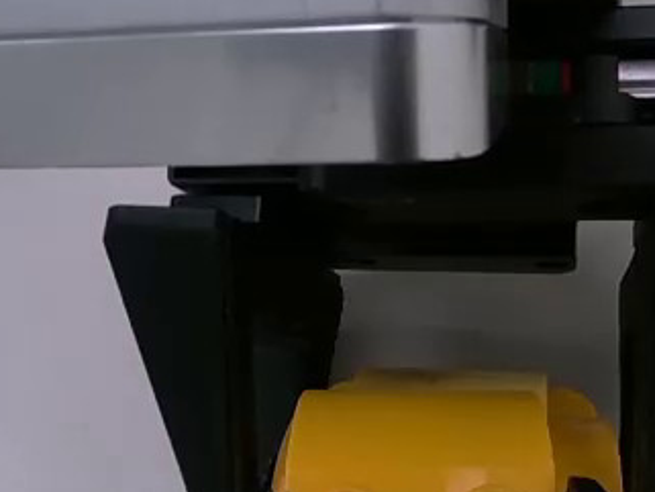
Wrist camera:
Q: Compare the depth of the spot at (x=72, y=229) and the spot at (x=149, y=350). Which is farther?
A: spot at (x=72, y=229)
Q: What distance separates the spot at (x=15, y=382) from the camera? Report lengths in cm. Round it. Leave out the unit.
A: 19
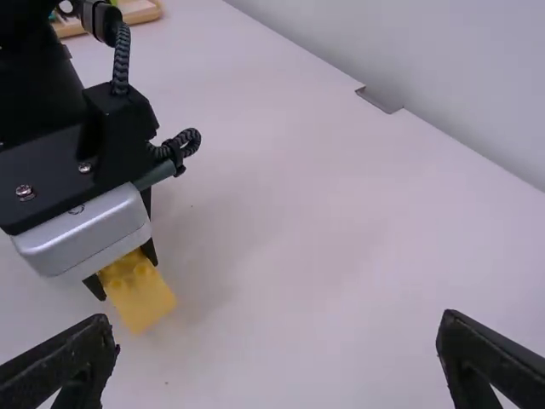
Q: Compare the depth of the spot at (x=223, y=27) and the spot at (x=203, y=91). Which is farther?
A: spot at (x=223, y=27)
Q: What distance separates the spot at (x=376, y=272) from the camera? Report lengths in cm. Round it. Leave out the unit.
A: 28
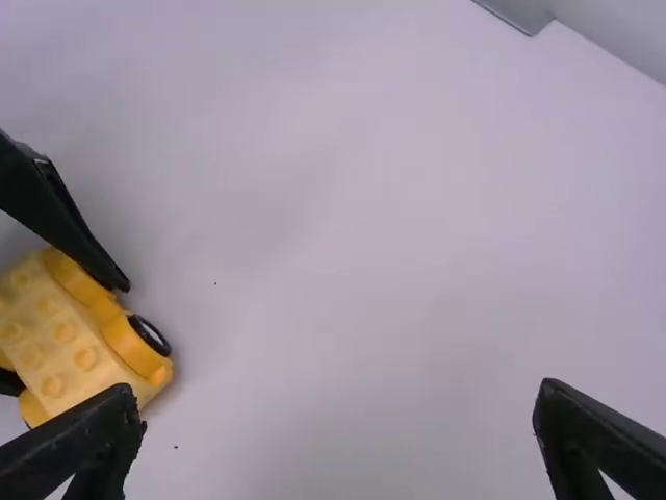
Q: What distance separates the spot at (x=198, y=70) from the camera? Report lengths in cm. Round it. Leave out the unit.
A: 28
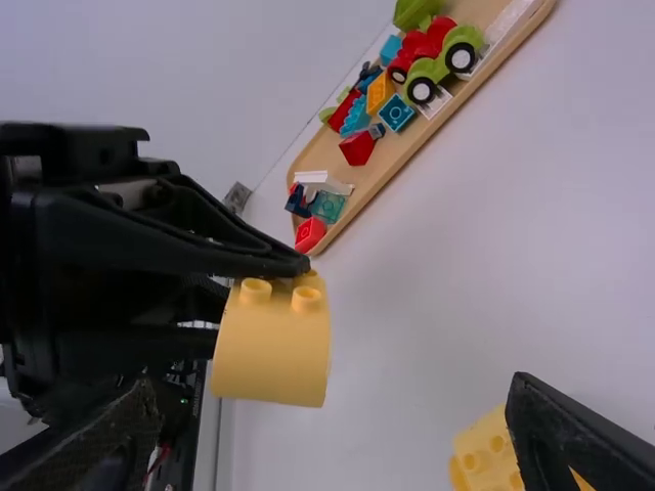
Q: What distance separates the spot at (x=443, y=27) from the camera? Report lengths in cm. Round it. Leave out the unit.
A: 45
